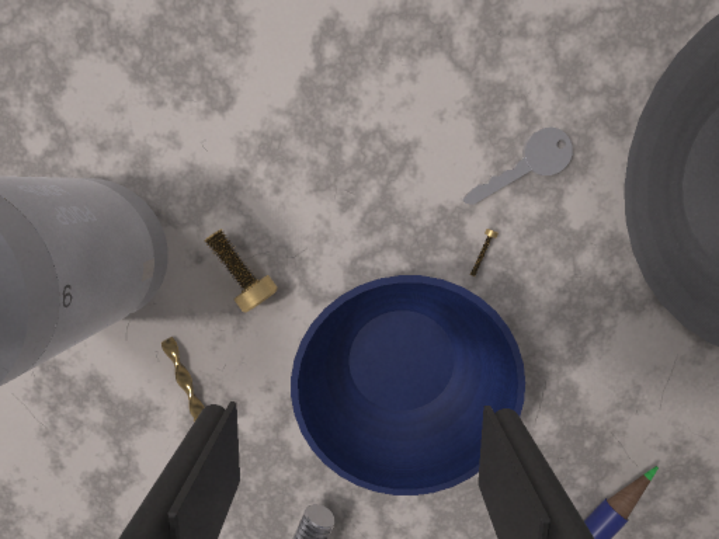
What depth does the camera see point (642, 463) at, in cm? 24.1
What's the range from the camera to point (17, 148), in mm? 217
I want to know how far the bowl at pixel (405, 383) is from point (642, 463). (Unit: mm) 128
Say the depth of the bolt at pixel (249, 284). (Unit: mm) 214
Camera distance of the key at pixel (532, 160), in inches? 8.3
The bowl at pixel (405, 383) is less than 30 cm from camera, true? Yes.
